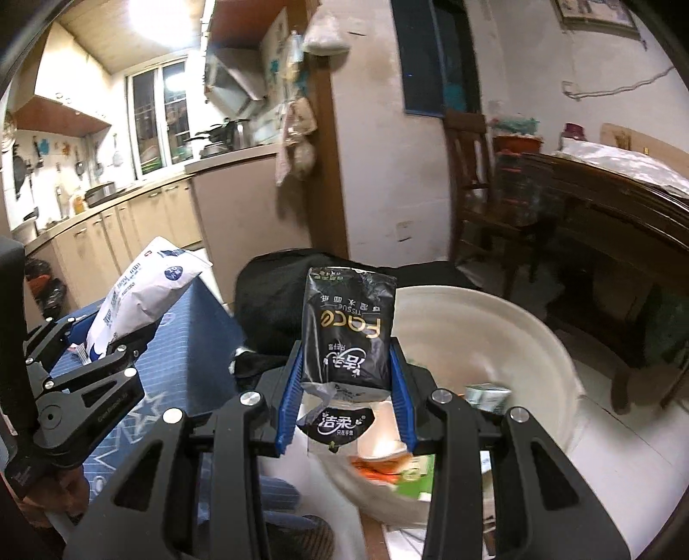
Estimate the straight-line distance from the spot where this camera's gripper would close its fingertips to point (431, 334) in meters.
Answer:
0.22

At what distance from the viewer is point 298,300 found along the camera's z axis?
85.7 centimetres

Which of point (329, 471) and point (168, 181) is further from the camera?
point (168, 181)

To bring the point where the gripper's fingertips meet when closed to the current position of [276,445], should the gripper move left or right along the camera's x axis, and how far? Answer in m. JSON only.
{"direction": "left", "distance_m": 0.021}

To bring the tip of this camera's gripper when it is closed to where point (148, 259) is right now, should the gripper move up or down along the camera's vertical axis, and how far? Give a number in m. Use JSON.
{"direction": "up", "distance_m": 0.055}

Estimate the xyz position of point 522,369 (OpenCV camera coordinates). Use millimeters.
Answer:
(191, 93, 230)

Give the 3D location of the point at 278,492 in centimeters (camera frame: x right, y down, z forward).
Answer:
(-10.5, 32.1, 30.1)

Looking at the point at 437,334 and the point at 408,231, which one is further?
the point at 408,231

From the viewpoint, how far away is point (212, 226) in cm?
105.3

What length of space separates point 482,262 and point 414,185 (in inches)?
28.78

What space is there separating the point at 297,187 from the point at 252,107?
993 mm

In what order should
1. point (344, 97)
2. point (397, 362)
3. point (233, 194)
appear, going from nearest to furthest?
point (397, 362) < point (344, 97) < point (233, 194)

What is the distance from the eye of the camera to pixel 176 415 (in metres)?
0.06

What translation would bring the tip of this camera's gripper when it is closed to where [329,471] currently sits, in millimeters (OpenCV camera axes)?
(-14, 93, 19)

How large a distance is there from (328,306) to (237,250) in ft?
3.83

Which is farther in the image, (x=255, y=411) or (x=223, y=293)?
(x=223, y=293)

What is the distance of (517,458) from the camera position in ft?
0.15

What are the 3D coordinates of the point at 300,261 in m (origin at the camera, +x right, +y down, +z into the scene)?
(-0.167, -0.078, 0.926)

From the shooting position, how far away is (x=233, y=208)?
106.1cm

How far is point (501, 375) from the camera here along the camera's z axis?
0.877ft

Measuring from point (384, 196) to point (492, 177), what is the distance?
2.546ft

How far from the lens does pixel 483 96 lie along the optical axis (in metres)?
1.26

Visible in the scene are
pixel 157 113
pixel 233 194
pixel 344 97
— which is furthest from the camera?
pixel 157 113

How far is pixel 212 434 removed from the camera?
63 millimetres

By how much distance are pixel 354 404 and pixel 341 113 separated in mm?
1010

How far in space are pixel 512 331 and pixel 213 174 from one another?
1151 millimetres

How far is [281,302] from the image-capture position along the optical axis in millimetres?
855
